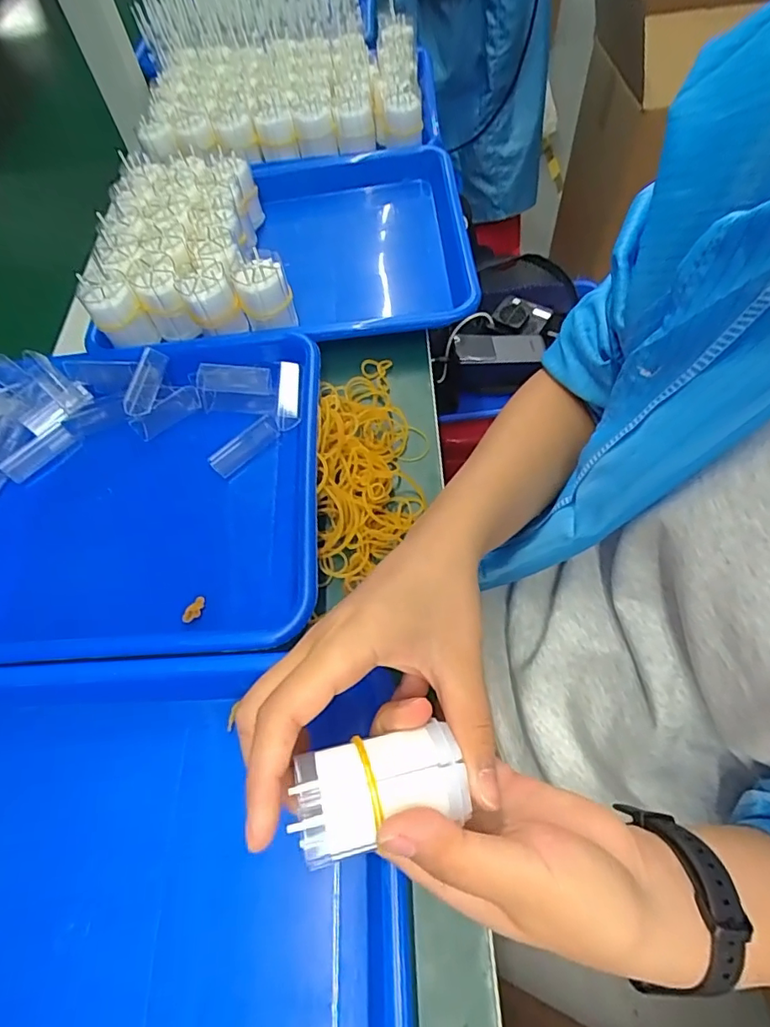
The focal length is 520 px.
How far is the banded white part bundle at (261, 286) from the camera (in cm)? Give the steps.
Endpoints: (256, 254), (285, 328)
Physical span ≈ 6.4 cm
Span in pixels = sqrt((285 - 256)^2 + (328 - 254)^2) = 79 px
Distance = focal length * physical span / span in pixels = 520 * 6.4 / 79 = 42.1 cm
